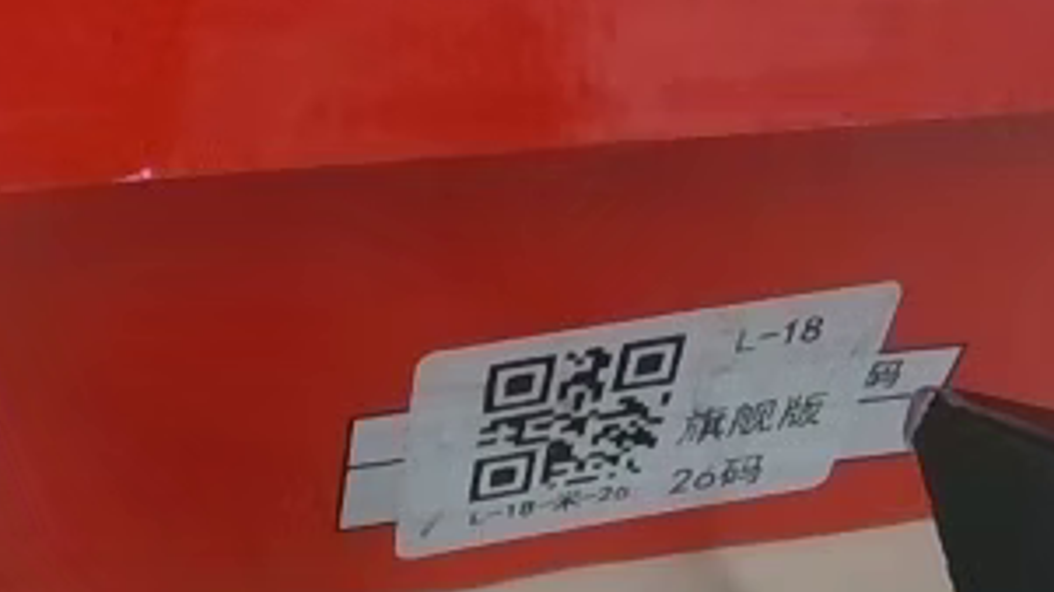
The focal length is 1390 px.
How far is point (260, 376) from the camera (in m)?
0.110
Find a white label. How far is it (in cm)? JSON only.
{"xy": [691, 408], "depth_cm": 12.4}
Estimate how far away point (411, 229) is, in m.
0.103
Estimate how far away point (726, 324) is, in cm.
11.7
